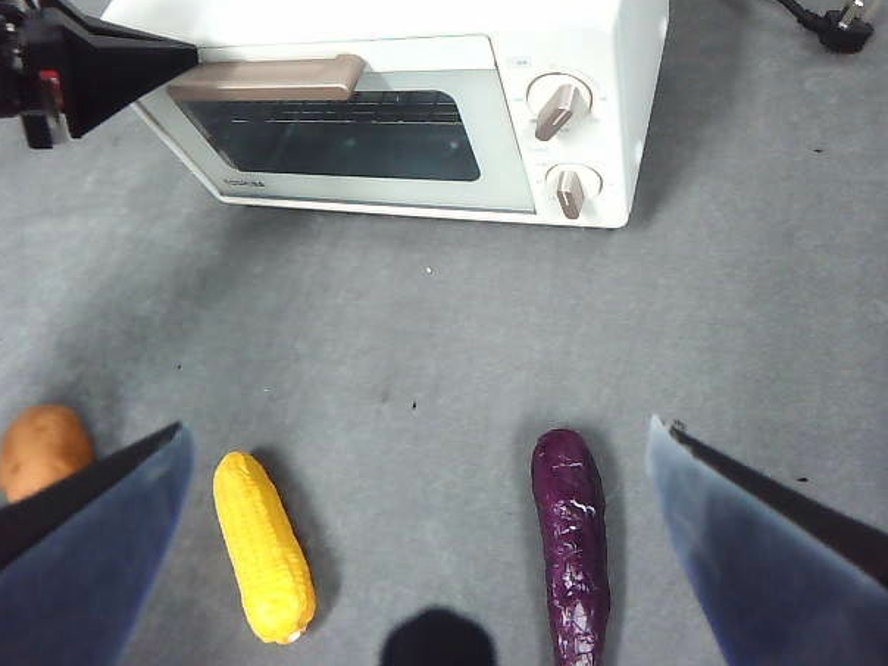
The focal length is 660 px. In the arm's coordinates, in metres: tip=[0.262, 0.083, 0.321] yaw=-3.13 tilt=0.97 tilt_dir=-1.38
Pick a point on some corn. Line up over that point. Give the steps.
Corn: at (263, 544)
Going straight down, the gripper lands at: (551, 634)
Offset right in the image ~ -0.173 m
Offset up in the image ~ 0.054 m
Image right, in the arm's axes = (cos(yaw), sin(yaw)) = (cos(-3.13), sin(-3.13)) = (-1.000, -0.012)
Image up, in the arm's axes = (-sin(yaw), cos(yaw)) = (0.012, -1.000)
Move = offset right * image right + offset up * image up = -0.173 * (-1.000, -0.012) + 0.054 * (0.012, -1.000) = (0.174, -0.052) m
Goal = tip + move = (0.262, 0.083) + (0.174, -0.052) = (0.436, 0.031) m
Length of the move = sqrt(0.174**2 + (-0.052)**2) = 0.182 m
Lined up already (within 0.02 m)? 0.182 >= 0.02, so no
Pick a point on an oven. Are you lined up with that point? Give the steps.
Oven: at (432, 93)
Going straight down, the gripper lands at: (551, 634)
Offset right in the image ~ -0.033 m
Offset up in the image ~ 0.282 m
Image right, in the arm's axes = (cos(yaw), sin(yaw)) = (cos(-3.13), sin(-3.13)) = (-1.000, -0.012)
Image up, in the arm's axes = (-sin(yaw), cos(yaw)) = (0.012, -1.000)
Move = offset right * image right + offset up * image up = -0.033 * (-1.000, -0.012) + 0.282 * (0.012, -1.000) = (0.036, -0.282) m
Goal = tip + move = (0.262, 0.083) + (0.036, -0.282) = (0.298, -0.199) m
Length of the move = sqrt(0.036**2 + (-0.282)**2) = 0.284 m
Lined up (within 0.02 m)? 0.284 >= 0.02, so no
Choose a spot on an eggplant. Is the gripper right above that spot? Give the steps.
Eggplant: at (574, 541)
Going straight down, the gripper lands at: (551, 634)
Offset right in the image ~ 0.018 m
Offset up in the image ~ 0.045 m
Image right, in the arm's axes = (cos(yaw), sin(yaw)) = (cos(-3.13), sin(-3.13)) = (-1.000, -0.012)
Image up, in the arm's axes = (-sin(yaw), cos(yaw)) = (0.012, -1.000)
Move = offset right * image right + offset up * image up = 0.018 * (-1.000, -0.012) + 0.045 * (0.012, -1.000) = (-0.017, -0.045) m
Goal = tip + move = (0.262, 0.083) + (-0.017, -0.045) = (0.245, 0.038) m
Length of the move = sqrt((-0.017)**2 + (-0.045)**2) = 0.048 m
Lined up (within 0.02 m)? 0.048 >= 0.02, so no
